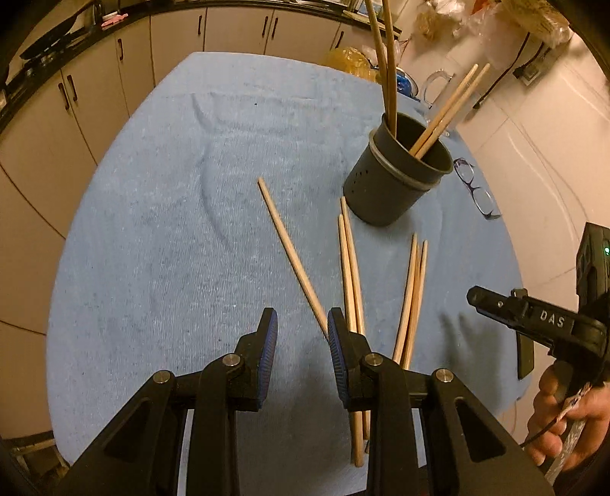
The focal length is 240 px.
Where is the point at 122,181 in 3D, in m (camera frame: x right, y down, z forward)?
(-0.193, -0.078, 0.186)

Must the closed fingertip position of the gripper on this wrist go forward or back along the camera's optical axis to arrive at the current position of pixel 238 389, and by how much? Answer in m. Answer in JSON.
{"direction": "back", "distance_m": 0.068}

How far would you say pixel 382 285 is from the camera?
0.219 metres

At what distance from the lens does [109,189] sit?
0.587ft

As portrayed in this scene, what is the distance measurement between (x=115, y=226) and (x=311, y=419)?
0.242m

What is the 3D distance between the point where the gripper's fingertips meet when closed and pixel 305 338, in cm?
5.9

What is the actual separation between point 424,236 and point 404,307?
0.105 metres

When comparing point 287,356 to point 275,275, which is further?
point 275,275

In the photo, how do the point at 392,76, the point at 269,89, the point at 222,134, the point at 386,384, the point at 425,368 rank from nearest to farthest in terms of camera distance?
the point at 386,384, the point at 392,76, the point at 425,368, the point at 222,134, the point at 269,89

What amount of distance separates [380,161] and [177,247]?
0.617 ft

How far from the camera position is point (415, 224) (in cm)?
26.7

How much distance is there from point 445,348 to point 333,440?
0.503 ft

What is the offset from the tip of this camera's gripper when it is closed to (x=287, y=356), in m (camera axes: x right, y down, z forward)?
(-0.012, 0.044, 0.039)

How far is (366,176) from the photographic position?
20.7 centimetres

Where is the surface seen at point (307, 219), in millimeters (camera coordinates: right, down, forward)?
(4, -34, 226)

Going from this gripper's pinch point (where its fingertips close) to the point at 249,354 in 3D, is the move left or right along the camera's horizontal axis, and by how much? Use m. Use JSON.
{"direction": "left", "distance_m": 0.020}

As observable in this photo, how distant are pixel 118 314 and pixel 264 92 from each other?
35.6cm

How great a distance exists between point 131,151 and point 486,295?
403mm

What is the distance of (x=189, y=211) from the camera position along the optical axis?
7.70 inches

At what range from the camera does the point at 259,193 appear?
223 millimetres

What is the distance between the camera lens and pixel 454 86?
327 millimetres

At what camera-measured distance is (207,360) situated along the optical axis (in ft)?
0.500

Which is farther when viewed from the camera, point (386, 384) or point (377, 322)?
point (377, 322)

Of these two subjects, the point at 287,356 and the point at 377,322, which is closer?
the point at 287,356

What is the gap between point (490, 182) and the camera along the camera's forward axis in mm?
506

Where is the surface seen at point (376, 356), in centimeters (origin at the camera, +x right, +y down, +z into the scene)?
(2.8, 3.8, 7.9)

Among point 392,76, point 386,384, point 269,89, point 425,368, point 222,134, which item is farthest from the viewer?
point 269,89
